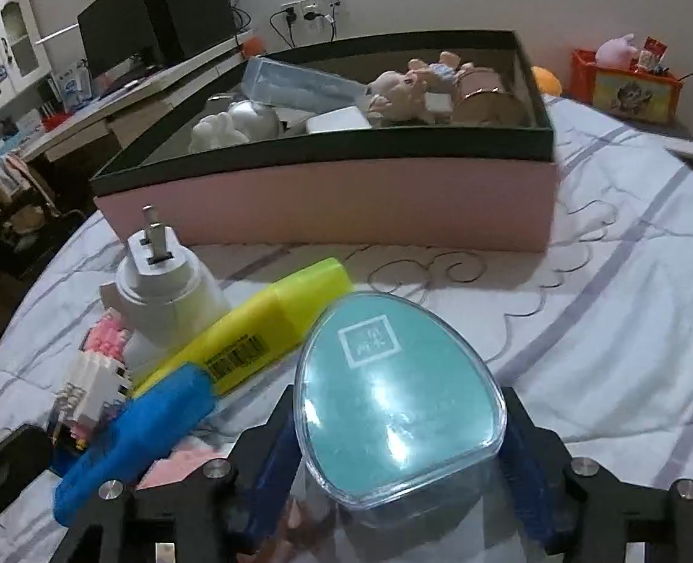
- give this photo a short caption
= robot gripper holding a small teal-topped case
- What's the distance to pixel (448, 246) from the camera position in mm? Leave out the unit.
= 167
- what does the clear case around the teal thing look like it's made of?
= clear plastic
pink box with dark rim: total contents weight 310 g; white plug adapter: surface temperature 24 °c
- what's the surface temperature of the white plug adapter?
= the white plug adapter's surface temperature is 24 °c.
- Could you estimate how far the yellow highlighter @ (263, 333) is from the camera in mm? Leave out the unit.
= 143
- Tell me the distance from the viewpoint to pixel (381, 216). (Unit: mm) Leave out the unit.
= 167
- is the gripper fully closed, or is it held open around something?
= partly open, gripping an object
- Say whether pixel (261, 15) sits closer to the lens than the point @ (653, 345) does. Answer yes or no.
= No
